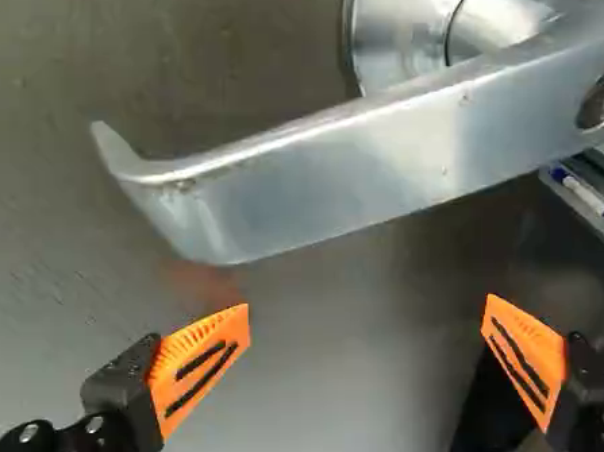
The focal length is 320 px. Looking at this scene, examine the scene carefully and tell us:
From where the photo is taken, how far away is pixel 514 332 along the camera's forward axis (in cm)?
13.2

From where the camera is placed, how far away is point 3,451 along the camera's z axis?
107mm

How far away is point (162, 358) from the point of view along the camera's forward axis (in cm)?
13.7

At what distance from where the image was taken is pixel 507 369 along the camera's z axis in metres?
0.138

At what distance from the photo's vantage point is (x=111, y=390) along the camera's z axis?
0.114 meters

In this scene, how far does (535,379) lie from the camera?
114 millimetres

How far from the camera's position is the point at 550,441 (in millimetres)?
104

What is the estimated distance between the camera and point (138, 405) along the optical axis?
117mm
